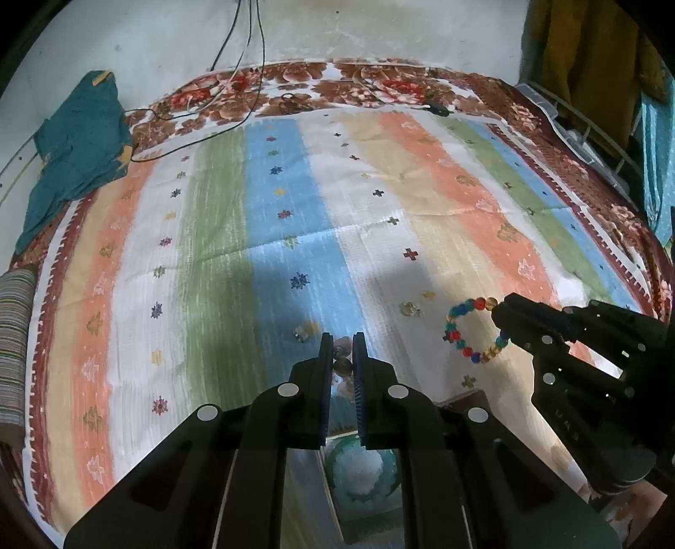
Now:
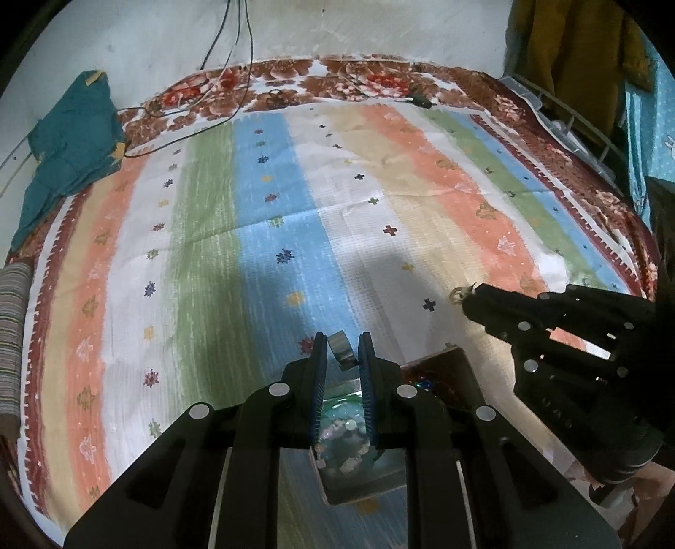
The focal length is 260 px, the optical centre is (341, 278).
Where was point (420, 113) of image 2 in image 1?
[438, 122]
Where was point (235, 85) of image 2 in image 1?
[246, 87]
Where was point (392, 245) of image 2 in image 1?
[413, 272]
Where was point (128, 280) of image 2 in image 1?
[134, 299]
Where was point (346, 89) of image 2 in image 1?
[361, 94]
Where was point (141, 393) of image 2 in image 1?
[150, 420]
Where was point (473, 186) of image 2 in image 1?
[493, 204]
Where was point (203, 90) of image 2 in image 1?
[213, 92]
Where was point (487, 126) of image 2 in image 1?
[505, 136]
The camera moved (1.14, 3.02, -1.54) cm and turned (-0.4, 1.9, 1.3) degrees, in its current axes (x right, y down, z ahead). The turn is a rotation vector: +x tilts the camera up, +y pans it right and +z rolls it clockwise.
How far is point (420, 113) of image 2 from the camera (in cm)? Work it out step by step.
Same point in image 1: (438, 122)
Lens distortion: too large to triangulate
Depth ≈ 59.6 cm
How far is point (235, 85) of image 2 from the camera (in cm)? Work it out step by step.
Same point in image 1: (246, 87)
Lens distortion: too large to triangulate
Depth ≈ 61.1 cm
